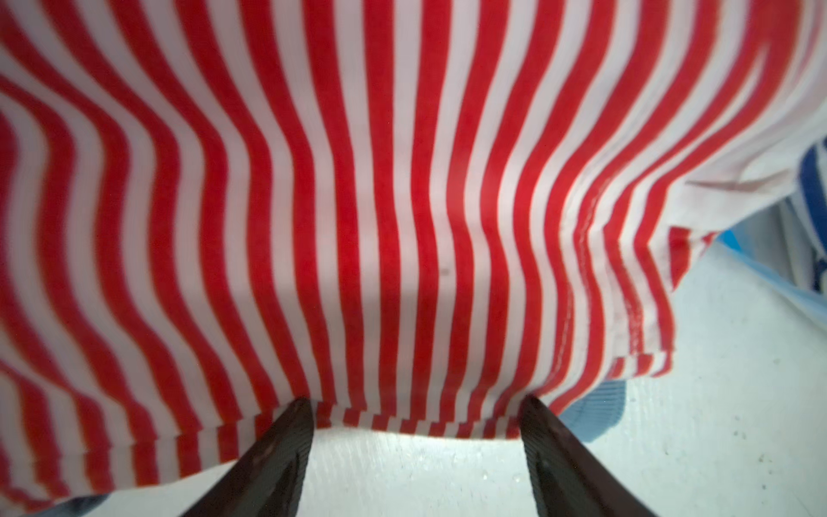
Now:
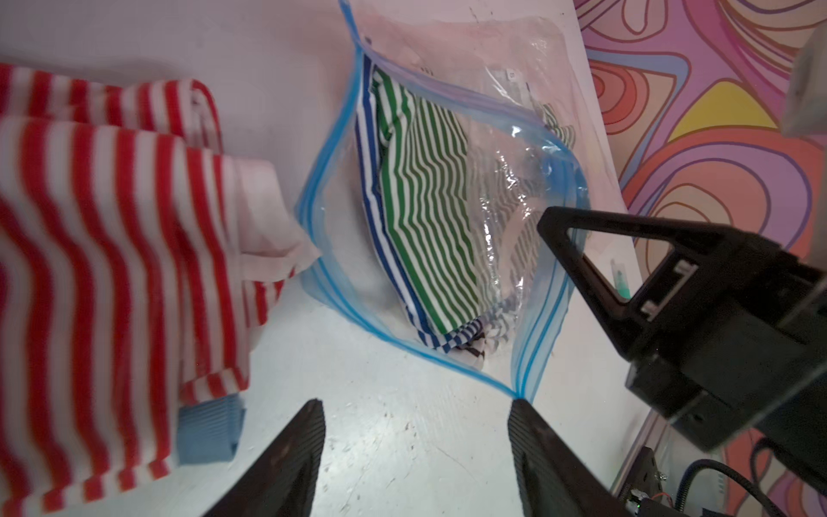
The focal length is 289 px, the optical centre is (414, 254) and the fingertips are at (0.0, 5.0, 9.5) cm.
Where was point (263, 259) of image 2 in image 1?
[718, 194]
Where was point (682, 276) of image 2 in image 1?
out of view
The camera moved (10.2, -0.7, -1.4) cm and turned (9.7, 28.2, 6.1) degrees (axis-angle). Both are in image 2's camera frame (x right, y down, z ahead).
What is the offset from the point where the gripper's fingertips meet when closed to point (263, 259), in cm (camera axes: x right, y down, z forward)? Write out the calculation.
Match in image 1: (718, 194)
Lens distortion: small
Without the rotation = (718, 194) rotated by (-9.7, -28.2, -6.1) degrees = (503, 237)
Shift in x = 503 - 263 = 240 px
Pixels from centre = 503 - 414 = 89 px
Depth = (focal length * move right - pixels from centre * move ahead) / shift = (289 * 10.2 - 89 * (-1.4)) / 240 = (2947.8 - (-124.6)) / 240 = 3072.4 / 240 = 12.8 cm
Right of the camera = (x - centre x) * depth / focal length = (263 - 414) * 12.8 / 289 = -6.7 cm
Down from the camera = (y - centre y) * depth / focal length = (259 - 254) * 12.8 / 289 = 0.2 cm
From the fingertips = (right, down, depth) - fingertips = (-6.7, 0.2, 12.8) - (0.0, 5.0, 9.5) = (-6.7, -4.8, 3.3) cm
Between the fingers? no
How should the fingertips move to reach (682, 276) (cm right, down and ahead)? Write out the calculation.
Match in image 1: out of view, so can't triangulate
Depth by eye ~ 12.9 cm
Right of the camera = (x - centre x) * depth / focal length = (682 - 414) * 12.9 / 289 = 12.0 cm
Down from the camera = (y - centre y) * depth / focal length = (276 - 254) * 12.9 / 289 = 1.0 cm
From the fingertips = (right, down, depth) - fingertips = (12.0, 1.0, 12.9) - (0.0, 5.0, 9.5) = (12.0, -4.0, 3.4) cm
Between the fingers? no
